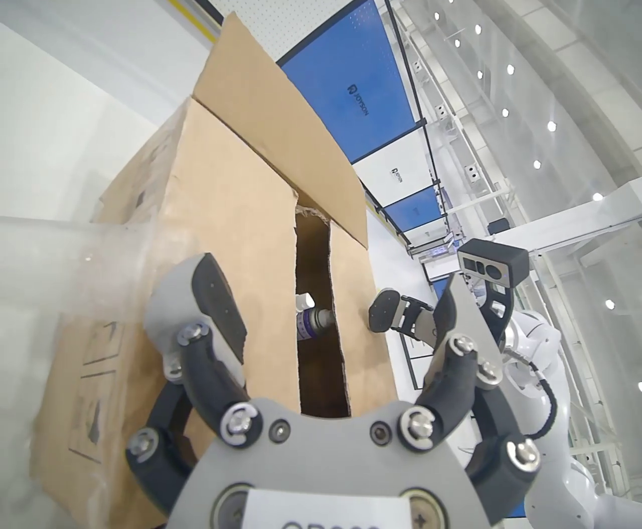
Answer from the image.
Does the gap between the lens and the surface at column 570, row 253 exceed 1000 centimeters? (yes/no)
No
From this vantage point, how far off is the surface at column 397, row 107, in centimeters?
It's about 241.8 centimeters away.
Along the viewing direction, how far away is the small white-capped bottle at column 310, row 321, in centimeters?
Somewhere near 30.8 centimeters.
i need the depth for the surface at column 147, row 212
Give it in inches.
Approximately 5.0 inches.
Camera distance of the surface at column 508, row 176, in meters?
It's about 6.529 meters away.
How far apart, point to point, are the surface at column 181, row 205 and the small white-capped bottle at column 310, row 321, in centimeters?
Looks like 21.6 centimeters.
